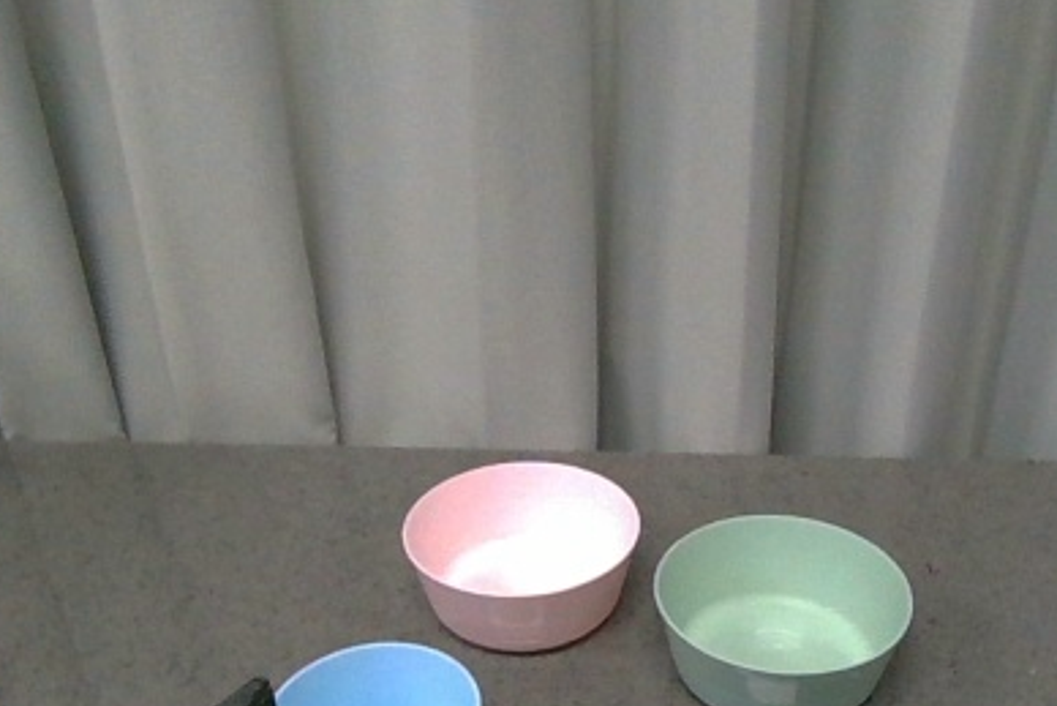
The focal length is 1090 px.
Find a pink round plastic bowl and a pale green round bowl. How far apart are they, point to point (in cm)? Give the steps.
Pink round plastic bowl: at (518, 546), depth ~ 60.3 cm
Pale green round bowl: at (785, 609), depth ~ 55.4 cm
Gap across the image ~ 14.3 cm
Depth gap = 60.3 - 55.4 = 4.9 cm
Distance = sqrt(gap across the image**2 + depth gap**2) = sqrt(14.3**2 + 4.9**2) = 15.1 cm
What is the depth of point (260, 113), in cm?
59.2
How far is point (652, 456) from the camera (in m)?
0.703
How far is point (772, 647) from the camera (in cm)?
53.6
